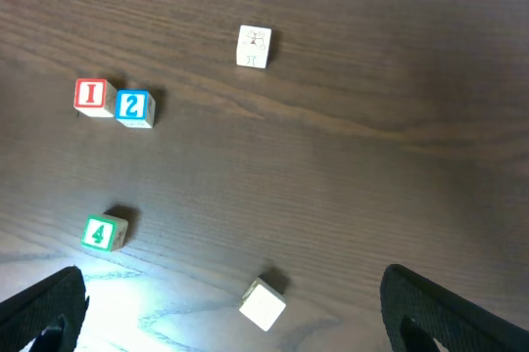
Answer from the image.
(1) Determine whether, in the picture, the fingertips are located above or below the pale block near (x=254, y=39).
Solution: The fingertips appear below the pale block near (x=254, y=39) in the picture.
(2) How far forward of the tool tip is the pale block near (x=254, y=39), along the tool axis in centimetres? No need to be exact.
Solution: The along-axis distance from the fingertips to the pale block near (x=254, y=39) works out to 26 cm.
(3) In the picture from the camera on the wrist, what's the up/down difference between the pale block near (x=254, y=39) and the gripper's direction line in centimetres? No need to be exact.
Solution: To line the gripper up with the pale block near (x=254, y=39) in its own frame, it must move 6 cm up.
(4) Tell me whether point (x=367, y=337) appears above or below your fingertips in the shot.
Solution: Point (x=367, y=337) appears below the fingertips in the shot.
